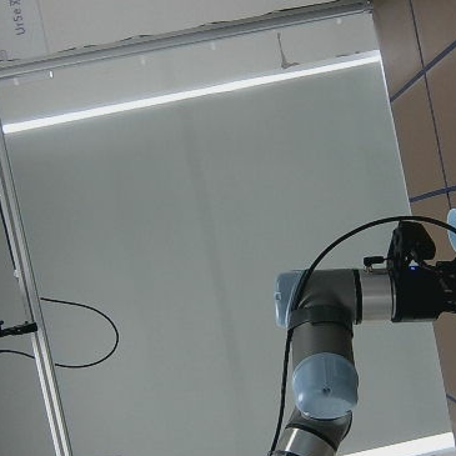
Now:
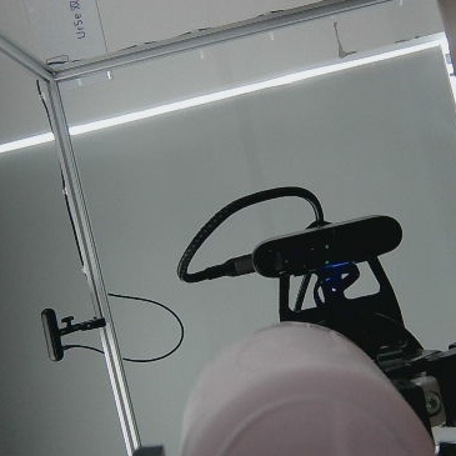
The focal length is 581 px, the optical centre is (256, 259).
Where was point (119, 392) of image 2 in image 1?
[50, 398]
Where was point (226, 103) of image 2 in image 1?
[169, 107]
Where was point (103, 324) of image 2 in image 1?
[34, 329]
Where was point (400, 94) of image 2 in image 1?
[339, 107]
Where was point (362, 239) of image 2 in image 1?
moved
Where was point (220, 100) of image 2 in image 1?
[162, 105]
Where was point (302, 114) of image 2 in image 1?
[244, 122]
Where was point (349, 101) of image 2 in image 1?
[290, 112]
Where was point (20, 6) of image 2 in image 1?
out of view
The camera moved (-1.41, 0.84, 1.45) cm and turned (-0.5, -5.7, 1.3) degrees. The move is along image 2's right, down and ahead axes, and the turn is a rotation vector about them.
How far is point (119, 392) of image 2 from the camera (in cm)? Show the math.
Match in image 1: (50, 398)
Lens distortion: small
Without the rotation = (50, 398) rotated by (0.5, 5.7, -1.3) degrees = (116, 393)
Shift in x = 116 - 119 = -3 px, too small to triangulate
Depth ≈ 136.2 cm
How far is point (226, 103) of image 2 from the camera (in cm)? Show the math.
Match in image 1: (169, 107)
Lens distortion: small
Without the rotation = (169, 107) rotated by (0.5, 5.7, -1.3) degrees = (224, 104)
Shift in x = 224 - 226 = -2 px, too small to triangulate
Depth ≈ 245.5 cm
